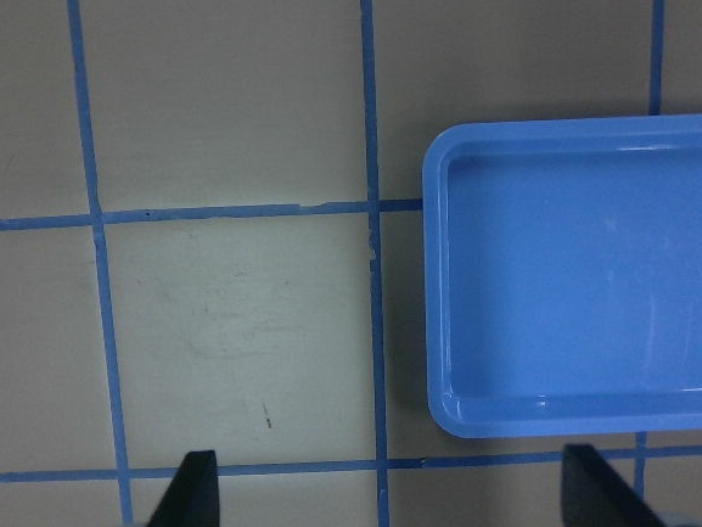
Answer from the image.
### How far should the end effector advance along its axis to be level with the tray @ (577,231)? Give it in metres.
It's 0.336 m.

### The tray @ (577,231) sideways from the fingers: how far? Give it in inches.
It's 7.6 in to the right.

